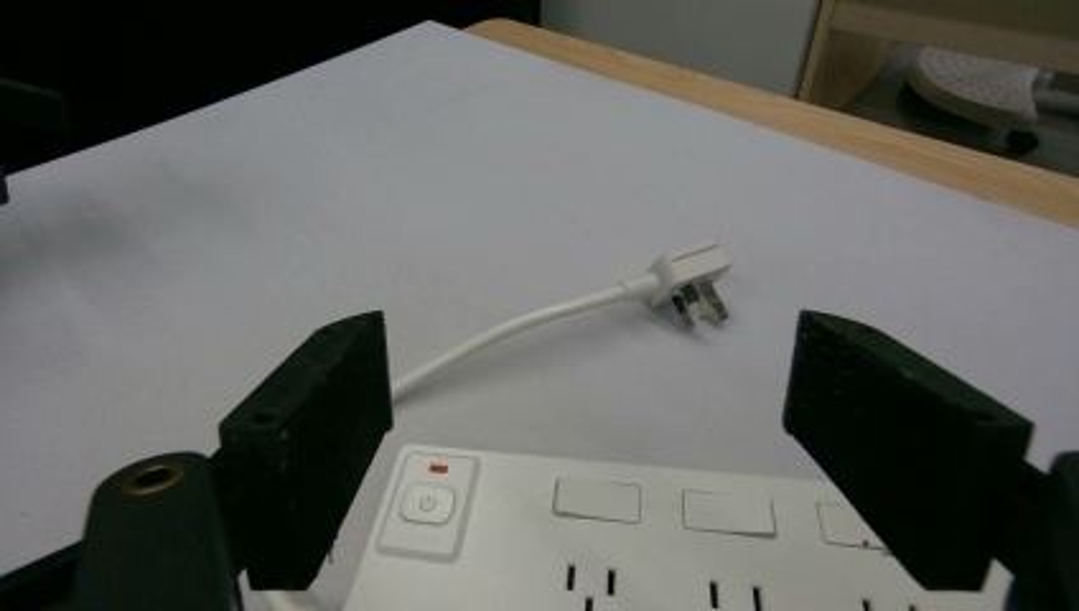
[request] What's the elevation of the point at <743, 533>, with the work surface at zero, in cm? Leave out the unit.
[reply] 2.5
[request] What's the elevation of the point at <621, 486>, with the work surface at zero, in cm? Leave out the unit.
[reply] 2.4
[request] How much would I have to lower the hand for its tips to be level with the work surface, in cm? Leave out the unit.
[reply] 12.3
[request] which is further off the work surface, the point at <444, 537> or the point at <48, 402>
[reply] point at <444, 537>
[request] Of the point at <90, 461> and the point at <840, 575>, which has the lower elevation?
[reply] point at <90, 461>
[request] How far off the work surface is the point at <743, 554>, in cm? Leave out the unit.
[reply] 2.4
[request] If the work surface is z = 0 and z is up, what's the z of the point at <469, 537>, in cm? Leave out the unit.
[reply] 2.4
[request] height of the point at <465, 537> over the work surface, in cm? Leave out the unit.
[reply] 2.4
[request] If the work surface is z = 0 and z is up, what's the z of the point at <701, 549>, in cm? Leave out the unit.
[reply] 2.4
